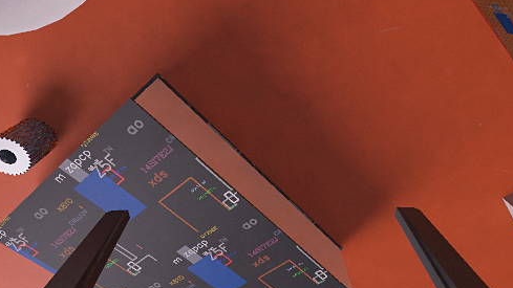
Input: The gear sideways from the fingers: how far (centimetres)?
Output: left 12
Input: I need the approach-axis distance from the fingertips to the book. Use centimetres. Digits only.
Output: 2
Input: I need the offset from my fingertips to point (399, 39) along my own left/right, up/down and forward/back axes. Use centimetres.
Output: right 7, up 6, forward 6
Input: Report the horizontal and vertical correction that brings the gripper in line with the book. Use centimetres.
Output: left 4, down 3
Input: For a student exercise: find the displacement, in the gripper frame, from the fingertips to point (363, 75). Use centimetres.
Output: right 5, up 4, forward 6
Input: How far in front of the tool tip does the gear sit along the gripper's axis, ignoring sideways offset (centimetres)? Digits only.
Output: 3
